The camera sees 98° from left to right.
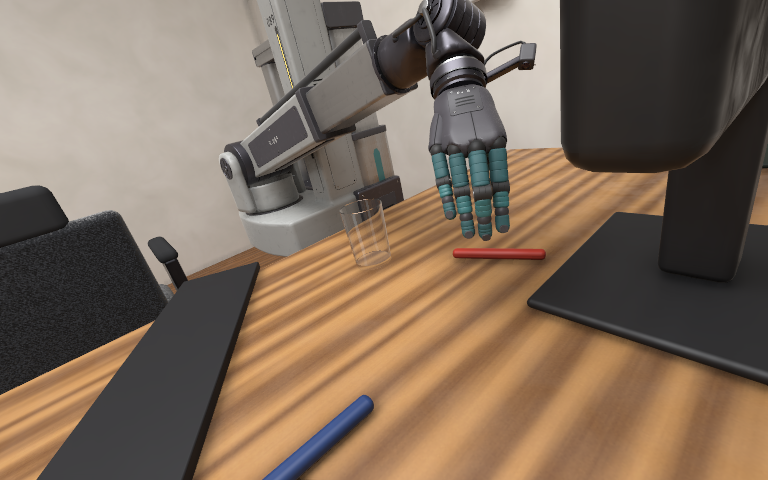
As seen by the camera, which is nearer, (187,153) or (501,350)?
(501,350)

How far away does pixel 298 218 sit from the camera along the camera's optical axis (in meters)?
0.779

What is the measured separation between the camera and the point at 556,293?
374mm

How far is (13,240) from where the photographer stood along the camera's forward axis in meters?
0.764

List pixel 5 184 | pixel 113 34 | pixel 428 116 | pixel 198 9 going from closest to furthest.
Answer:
1. pixel 428 116
2. pixel 5 184
3. pixel 113 34
4. pixel 198 9

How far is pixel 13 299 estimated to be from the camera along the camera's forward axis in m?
0.778

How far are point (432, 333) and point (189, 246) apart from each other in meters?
2.851

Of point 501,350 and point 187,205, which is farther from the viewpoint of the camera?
point 187,205

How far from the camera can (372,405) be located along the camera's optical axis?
29.3cm

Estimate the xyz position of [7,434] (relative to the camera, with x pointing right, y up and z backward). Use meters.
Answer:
(-0.413, -0.213, -0.370)

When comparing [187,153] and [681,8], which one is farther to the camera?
[187,153]

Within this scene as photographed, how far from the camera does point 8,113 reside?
6.508 feet

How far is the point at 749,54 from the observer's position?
0.129 m

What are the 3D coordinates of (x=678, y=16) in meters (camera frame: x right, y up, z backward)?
(0.087, 0.066, -0.100)

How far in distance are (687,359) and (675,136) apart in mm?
264

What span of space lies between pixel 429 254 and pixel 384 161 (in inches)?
17.09

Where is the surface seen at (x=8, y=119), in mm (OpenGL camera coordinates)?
(-2211, 709, -1988)

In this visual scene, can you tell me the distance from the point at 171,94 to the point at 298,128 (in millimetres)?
2456

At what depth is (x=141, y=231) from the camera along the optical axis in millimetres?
2497

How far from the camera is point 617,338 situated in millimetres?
314

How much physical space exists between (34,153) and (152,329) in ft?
8.217

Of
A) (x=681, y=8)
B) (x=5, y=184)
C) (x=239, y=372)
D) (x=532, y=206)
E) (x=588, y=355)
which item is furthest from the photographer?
(x=5, y=184)

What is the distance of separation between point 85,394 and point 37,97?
2614 mm
